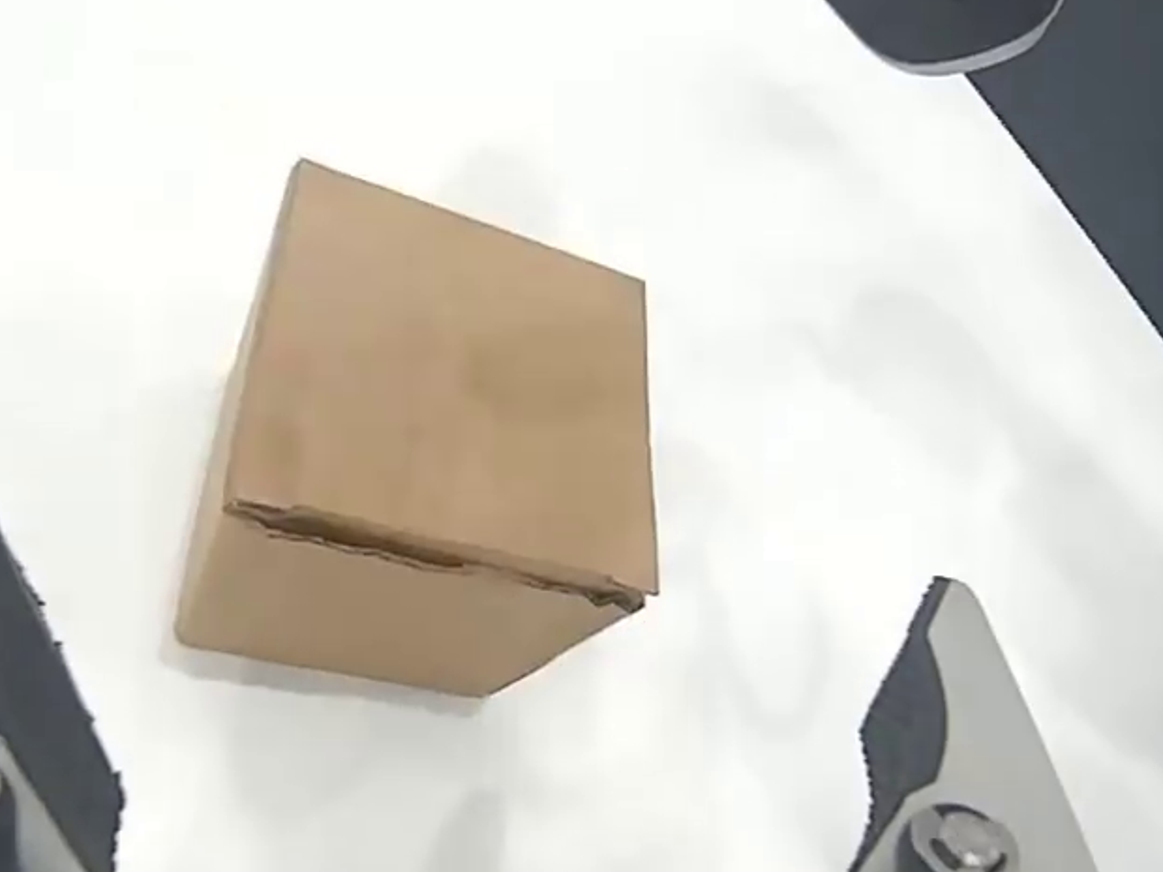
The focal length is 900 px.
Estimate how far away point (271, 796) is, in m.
0.214
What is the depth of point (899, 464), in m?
0.341
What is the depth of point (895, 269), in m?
0.385
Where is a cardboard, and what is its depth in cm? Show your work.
Position in the image: (430, 458)
Edge pixels: (223, 398), (651, 493)
Size in the image = sqrt((651 - 223)^2 + (493 - 398)^2) = 438 px
True size: about 8.5 cm
Distance = focal length * true size / size in the image = 900 * 8.5 / 438 = 17.5 cm
